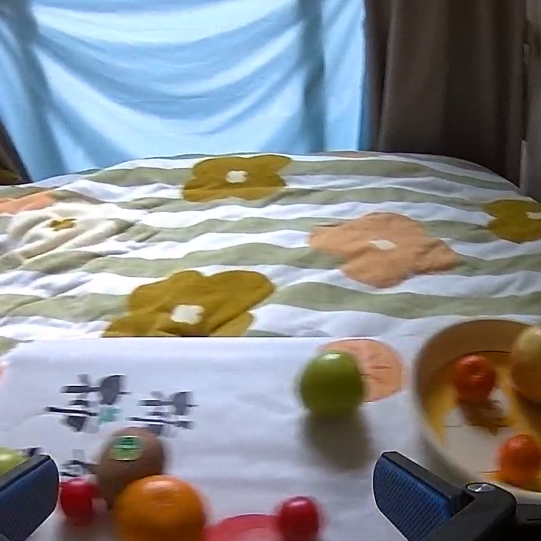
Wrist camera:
**Question:** Which is at less depth: the green apple at pixel column 330, row 381 or the large orange at pixel column 158, row 512?
**Answer:** large orange

**Question:** Any idea how wide the green apple at pixel column 330, row 381 is? Answer in millimeters. Roughly is fine.
**Answer:** 50

